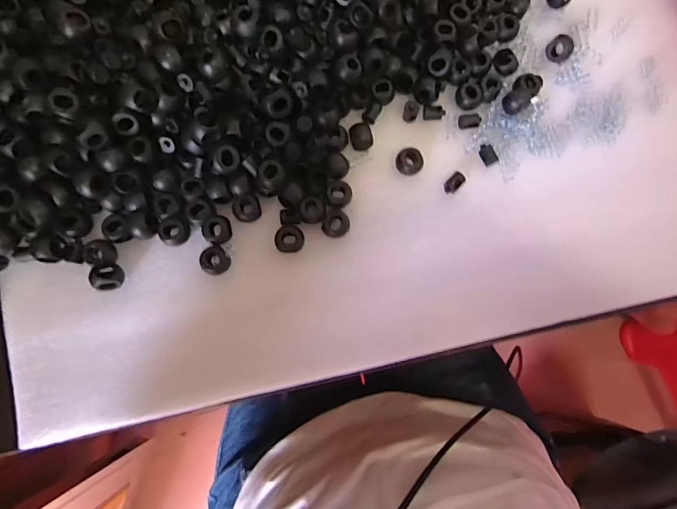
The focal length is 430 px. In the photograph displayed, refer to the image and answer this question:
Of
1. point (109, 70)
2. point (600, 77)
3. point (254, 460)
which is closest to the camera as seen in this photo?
point (109, 70)

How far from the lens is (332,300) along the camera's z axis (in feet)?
0.888

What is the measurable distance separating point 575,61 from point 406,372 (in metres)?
0.319

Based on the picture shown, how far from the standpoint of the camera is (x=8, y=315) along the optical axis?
27.0 cm

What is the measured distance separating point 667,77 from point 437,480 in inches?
13.20

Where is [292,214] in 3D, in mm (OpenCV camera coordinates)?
(-27, -24, 268)

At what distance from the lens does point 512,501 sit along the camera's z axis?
1.033 feet

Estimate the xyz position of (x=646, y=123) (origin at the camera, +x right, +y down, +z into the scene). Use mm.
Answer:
(210, -89, 281)

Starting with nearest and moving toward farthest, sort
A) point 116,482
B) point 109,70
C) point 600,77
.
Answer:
point 109,70 < point 600,77 < point 116,482

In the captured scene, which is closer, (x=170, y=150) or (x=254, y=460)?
(x=170, y=150)

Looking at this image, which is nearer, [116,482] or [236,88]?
[236,88]

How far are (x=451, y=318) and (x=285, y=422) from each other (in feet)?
0.822

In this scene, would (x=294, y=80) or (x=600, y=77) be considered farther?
(x=600, y=77)

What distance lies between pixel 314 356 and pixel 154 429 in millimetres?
817

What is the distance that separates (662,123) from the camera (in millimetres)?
280

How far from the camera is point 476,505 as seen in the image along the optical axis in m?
0.309

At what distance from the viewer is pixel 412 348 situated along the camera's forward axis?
26.6 cm

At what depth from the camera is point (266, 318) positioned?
27.1 centimetres

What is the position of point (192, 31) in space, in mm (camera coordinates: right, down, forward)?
(-82, -127, 259)

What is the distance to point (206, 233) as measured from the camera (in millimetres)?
269

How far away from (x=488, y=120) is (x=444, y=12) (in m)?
0.074

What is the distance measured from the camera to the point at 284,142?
10.38 inches

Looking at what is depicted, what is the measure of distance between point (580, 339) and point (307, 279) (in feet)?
3.409
